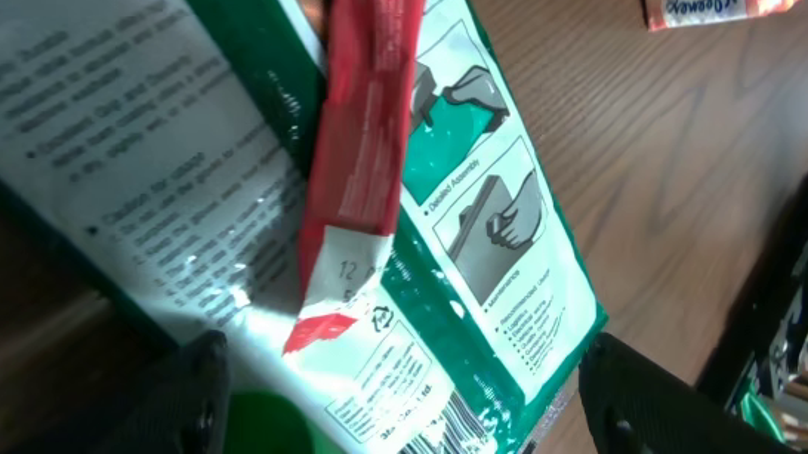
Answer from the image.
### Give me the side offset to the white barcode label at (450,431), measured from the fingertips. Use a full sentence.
The sideways correction needed to align the end effector with the white barcode label at (450,431) is 0.7 inches right.

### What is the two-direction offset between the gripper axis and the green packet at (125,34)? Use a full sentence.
The horizontal and vertical correction to target the green packet at (125,34) is 2.2 inches left and 2.3 inches up.

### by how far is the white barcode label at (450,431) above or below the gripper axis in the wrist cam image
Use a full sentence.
In the gripper's frame, the white barcode label at (450,431) sits relative to its pointing line, up or down, at 3.1 inches down.

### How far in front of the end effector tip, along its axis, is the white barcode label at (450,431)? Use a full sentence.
In the gripper's forward direction, the gap from the tips to the white barcode label at (450,431) measures 1.7 inches.

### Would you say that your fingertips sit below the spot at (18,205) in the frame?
Yes.

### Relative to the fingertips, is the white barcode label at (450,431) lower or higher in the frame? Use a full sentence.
In the frame, the white barcode label at (450,431) appears lower than the fingertips.

